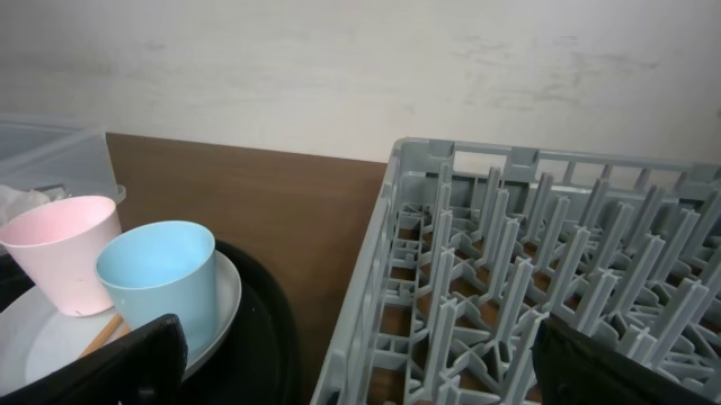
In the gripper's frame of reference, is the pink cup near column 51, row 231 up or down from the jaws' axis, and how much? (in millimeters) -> down 80
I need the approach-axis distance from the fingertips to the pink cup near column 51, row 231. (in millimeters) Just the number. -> 196
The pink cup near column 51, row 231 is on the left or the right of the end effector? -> left
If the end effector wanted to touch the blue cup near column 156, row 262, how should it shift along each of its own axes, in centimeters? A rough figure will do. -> left 16; down 9; forward 17
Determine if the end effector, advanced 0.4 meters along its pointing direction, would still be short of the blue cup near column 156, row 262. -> no
